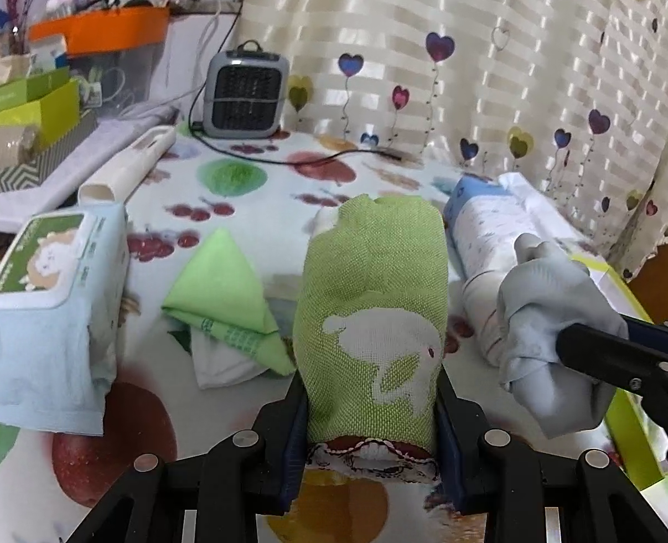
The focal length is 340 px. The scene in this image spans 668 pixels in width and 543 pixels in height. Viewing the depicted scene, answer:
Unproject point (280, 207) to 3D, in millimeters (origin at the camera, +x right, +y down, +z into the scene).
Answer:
(-55, -65, 343)

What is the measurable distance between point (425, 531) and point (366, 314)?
0.13 metres

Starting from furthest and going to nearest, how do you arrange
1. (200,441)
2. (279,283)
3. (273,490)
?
(279,283)
(200,441)
(273,490)

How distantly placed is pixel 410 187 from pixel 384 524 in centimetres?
40.6

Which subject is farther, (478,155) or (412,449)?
(478,155)

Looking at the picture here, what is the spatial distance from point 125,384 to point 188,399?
1.68 inches

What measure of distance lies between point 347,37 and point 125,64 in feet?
1.39

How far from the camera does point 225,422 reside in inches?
6.64

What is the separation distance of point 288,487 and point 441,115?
0.74m

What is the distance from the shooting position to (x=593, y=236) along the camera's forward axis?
807 millimetres

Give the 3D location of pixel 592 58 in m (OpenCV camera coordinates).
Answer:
(0.535, -0.473, 0.464)

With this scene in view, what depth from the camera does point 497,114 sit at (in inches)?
24.52

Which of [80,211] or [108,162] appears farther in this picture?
[108,162]

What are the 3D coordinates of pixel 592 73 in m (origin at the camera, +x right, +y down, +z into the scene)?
(0.591, -0.484, 0.528)

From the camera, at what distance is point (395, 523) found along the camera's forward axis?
13.9 centimetres

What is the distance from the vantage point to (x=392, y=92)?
58.9 centimetres

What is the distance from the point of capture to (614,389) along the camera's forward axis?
0.10 m

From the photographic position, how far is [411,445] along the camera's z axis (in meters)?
0.08

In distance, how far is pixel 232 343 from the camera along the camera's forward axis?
0.587 feet

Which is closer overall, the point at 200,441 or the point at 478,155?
the point at 200,441

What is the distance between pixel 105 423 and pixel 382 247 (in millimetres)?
176

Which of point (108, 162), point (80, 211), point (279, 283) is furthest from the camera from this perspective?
point (108, 162)

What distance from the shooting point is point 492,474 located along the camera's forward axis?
0.206 ft
